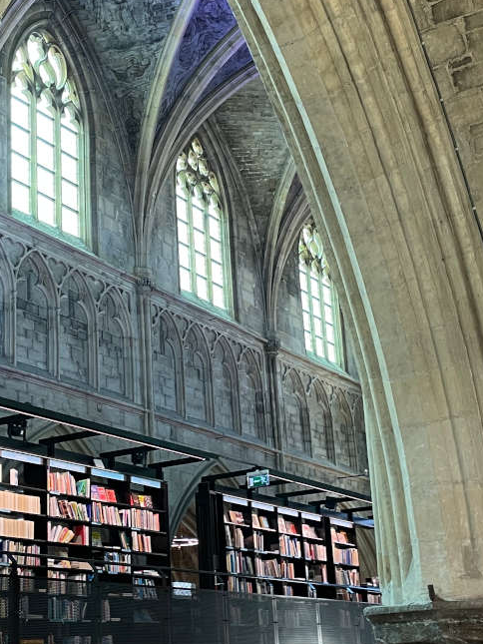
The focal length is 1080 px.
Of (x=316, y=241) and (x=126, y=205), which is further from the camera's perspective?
(x=316, y=241)

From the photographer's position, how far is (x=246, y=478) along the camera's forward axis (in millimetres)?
15245

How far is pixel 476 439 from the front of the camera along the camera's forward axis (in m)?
6.53

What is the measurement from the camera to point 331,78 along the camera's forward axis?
6727 millimetres

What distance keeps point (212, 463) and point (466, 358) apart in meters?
8.27

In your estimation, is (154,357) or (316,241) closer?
(154,357)

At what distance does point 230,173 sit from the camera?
19.5m

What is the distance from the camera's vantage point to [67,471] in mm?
10841

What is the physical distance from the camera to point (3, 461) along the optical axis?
1023 centimetres

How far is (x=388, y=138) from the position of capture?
269 inches

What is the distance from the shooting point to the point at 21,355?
44.2 ft

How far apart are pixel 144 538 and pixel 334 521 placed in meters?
4.13

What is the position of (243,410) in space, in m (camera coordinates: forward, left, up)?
(17.99, -0.03, -1.48)

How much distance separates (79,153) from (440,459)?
10.5 meters

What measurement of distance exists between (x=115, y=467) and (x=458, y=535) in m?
5.70

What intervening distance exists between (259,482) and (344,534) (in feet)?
7.60

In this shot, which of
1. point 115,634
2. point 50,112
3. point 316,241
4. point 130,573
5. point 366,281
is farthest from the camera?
point 316,241

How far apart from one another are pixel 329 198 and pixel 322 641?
697 centimetres

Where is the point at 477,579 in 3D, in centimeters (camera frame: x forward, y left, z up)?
(621, -134, -147)

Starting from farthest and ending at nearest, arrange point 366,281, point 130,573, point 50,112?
point 50,112 → point 130,573 → point 366,281

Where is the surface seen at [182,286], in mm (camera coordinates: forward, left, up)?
(17461, 973, 582)

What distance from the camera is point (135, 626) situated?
30.4ft

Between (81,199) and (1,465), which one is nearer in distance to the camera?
(1,465)
